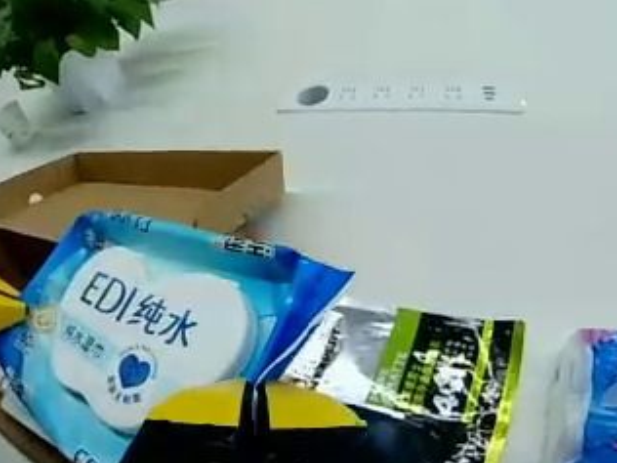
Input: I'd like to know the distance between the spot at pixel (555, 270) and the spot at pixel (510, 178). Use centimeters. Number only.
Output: 9.9
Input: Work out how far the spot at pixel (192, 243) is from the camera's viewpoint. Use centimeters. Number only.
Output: 16.6
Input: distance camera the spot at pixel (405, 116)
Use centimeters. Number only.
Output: 42.5
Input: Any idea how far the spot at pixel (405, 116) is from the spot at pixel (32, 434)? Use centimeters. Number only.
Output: 45.1
